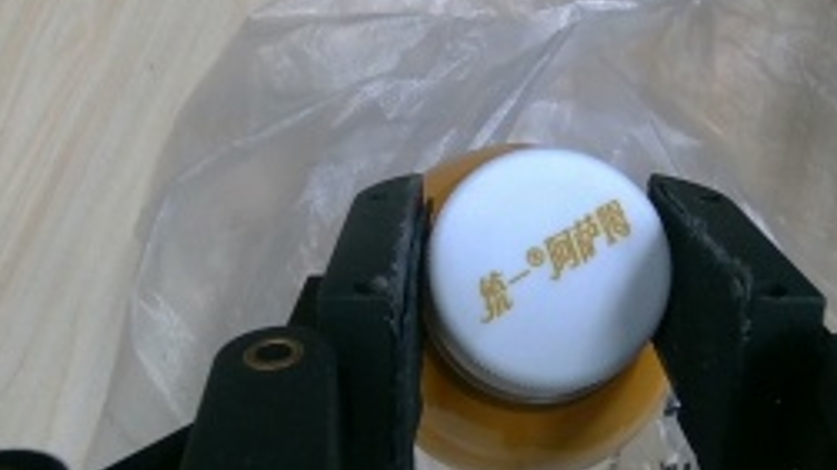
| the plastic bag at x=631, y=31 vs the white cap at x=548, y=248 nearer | white cap |
